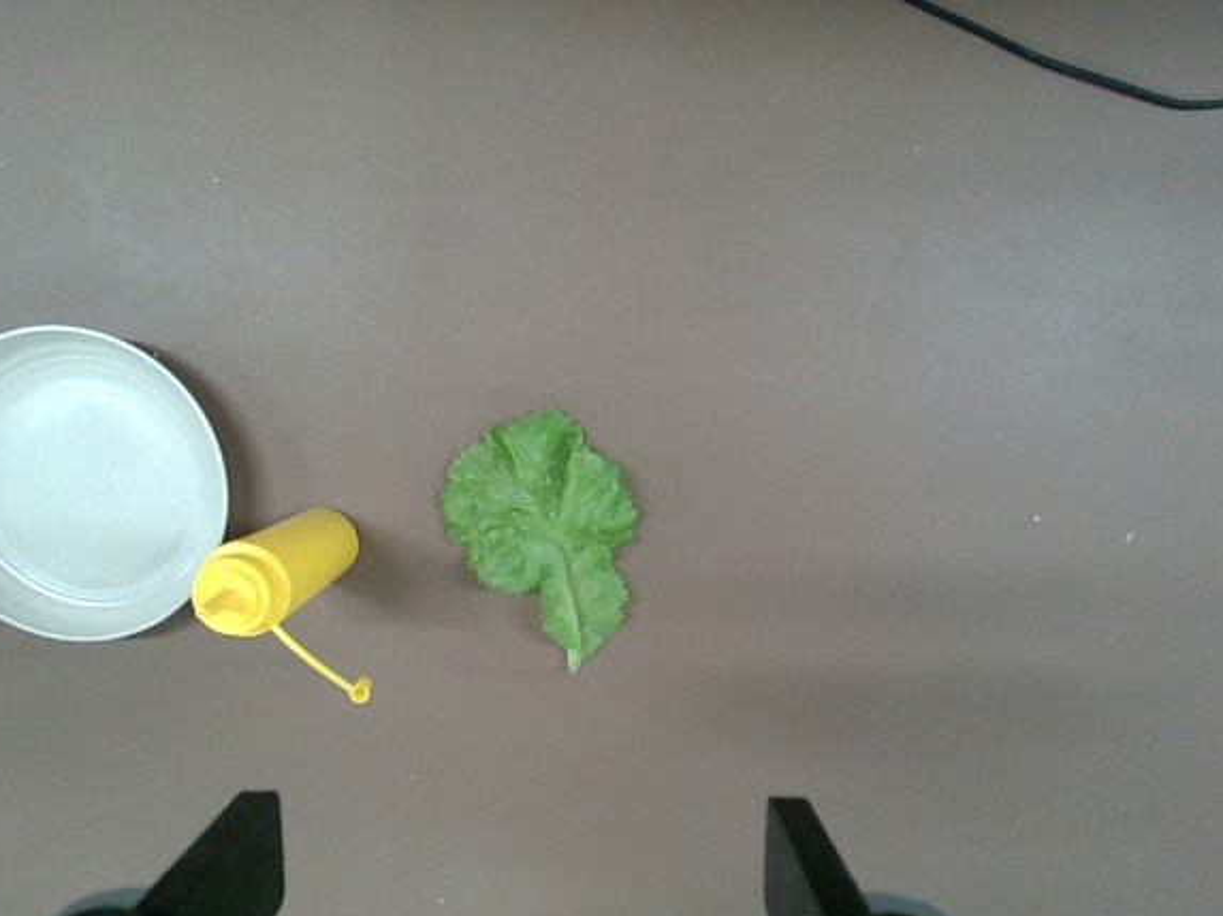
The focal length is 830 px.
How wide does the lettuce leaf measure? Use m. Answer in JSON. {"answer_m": 0.141}
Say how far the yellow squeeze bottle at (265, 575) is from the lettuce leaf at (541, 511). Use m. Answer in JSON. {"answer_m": 0.183}
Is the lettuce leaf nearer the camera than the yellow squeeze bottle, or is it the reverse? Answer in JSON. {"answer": "yellow squeeze bottle"}
